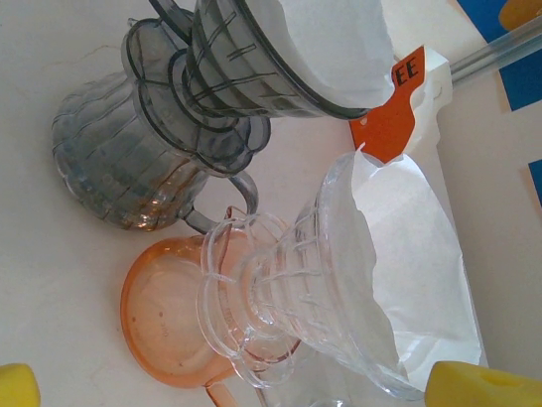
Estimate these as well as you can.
### Shift the hand to face the grey dripper at pixel <234, 69>: how much over and up or down, in inches?
0.1 inches right / 2.6 inches up

### What tool-frame translation puts the tip on the grey server at pixel <115, 149>, in inches?
2.5 inches left / 0.9 inches up / 5.8 inches forward

### The gripper needs to line up with the white coffee filter at pixel <413, 258>; what side-to-side move does that take, in inches?
3.7 inches right

### In order to align with the orange server at pixel <165, 328>, should the arm translate left or right?
left

### Measured only along the gripper's pointing direction, how far away from the fingertips is the orange server at pixel <165, 328>, in inches?
5.9 inches

### How much more must the gripper move forward for its fingers to be level with the white coffee filter at pixel <413, 258>, in inches?
4.1 inches

